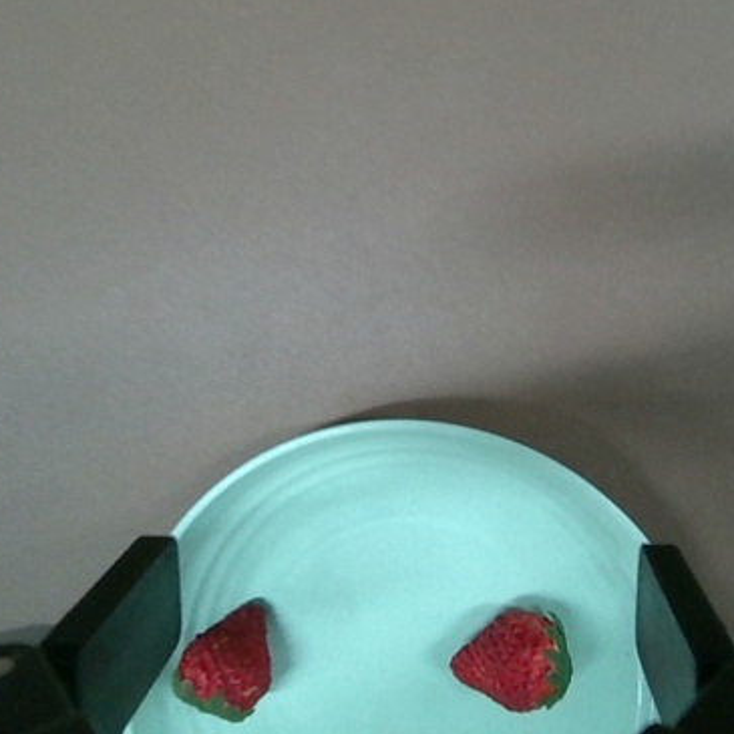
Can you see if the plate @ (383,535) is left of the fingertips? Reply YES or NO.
YES
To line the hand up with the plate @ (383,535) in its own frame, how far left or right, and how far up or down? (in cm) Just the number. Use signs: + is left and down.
2, 3
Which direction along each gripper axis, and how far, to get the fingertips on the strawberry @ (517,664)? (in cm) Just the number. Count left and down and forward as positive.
-3, 7, 8
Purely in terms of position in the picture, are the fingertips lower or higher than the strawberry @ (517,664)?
higher
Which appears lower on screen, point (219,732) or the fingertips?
point (219,732)
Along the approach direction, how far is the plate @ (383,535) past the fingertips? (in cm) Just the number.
11
